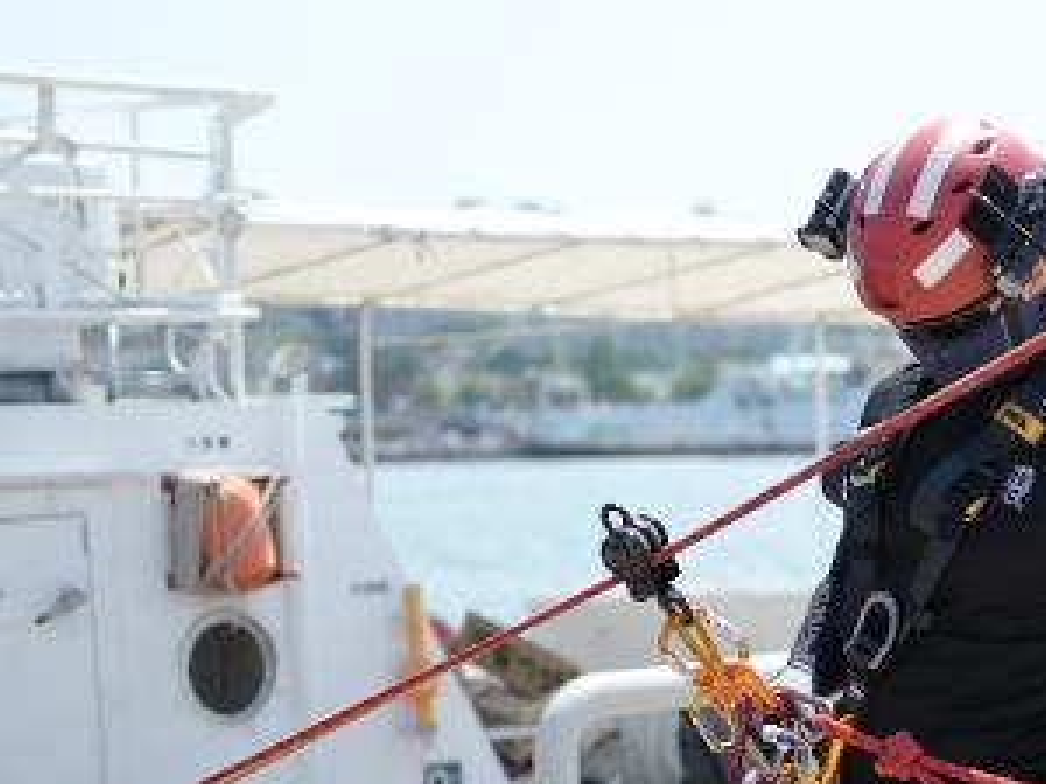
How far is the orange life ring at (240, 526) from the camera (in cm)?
876.6
